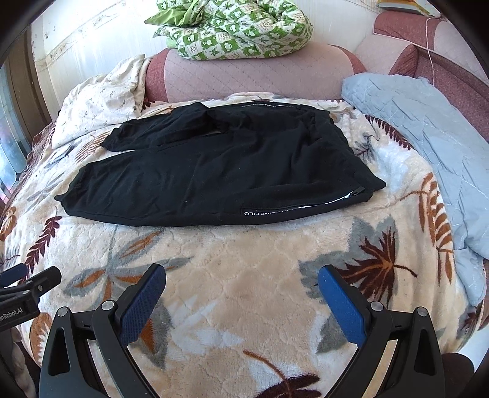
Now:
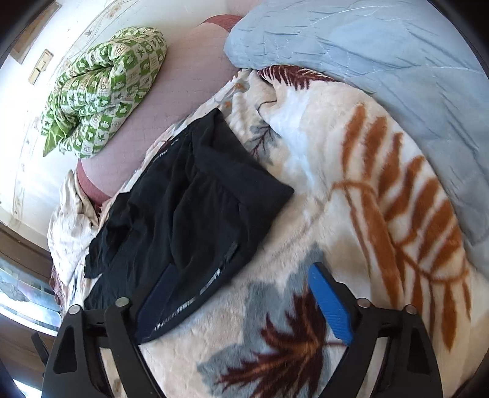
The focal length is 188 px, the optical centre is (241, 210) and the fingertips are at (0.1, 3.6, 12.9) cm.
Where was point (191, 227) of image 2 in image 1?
[318, 164]
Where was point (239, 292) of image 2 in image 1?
[349, 218]
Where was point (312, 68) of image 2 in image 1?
[409, 141]
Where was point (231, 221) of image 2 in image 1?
[353, 178]
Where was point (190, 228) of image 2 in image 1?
[318, 164]
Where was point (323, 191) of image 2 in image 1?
[400, 194]
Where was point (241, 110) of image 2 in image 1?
[349, 127]
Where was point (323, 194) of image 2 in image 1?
[399, 196]
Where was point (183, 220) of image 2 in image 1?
[312, 156]
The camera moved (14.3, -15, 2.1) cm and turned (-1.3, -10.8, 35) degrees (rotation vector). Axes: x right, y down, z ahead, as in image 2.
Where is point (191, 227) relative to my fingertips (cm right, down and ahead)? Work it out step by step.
Match in image 1: (318, 164)
Lens distortion: small
Without the rotation = (318, 164) rotated by (1.3, 10.8, -35) degrees = (314, 105)
Parallax in x = 314 − 191 = 123 px
Pixels from centre = 314 − 241 = 73 px
Depth = (focal length × move right − pixels from centre × move ahead) ÷ parallax = (188 × 14.3 − 73 × 2.1) ÷ 123 = (2688.4 − 153.3) ÷ 123 = 2535.1 ÷ 123 = 20.6 cm
Right of the camera ≈ -5.7 cm
Down from the camera ≈ 1.8 cm
Offset = (right, down, depth) − fingertips = (-5.7, 1.8, 20.6) − (0.1, 3.6, 12.9) = (-5.8, -1.8, 7.7) cm
Between the fingers? no
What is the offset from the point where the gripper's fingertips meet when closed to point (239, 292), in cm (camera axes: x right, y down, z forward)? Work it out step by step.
Match in image 1: (349, 218)
Lens distortion: too large to triangulate
Depth by eye ≈ 14.9 cm
Right of the camera ≈ -0.2 cm
Down from the camera ≈ 6.9 cm
Offset = (right, down, depth) − fingertips = (-0.2, 6.9, 14.9) − (0.1, 3.6, 12.9) = (-0.3, 3.3, 2.0) cm
Between the fingers? no
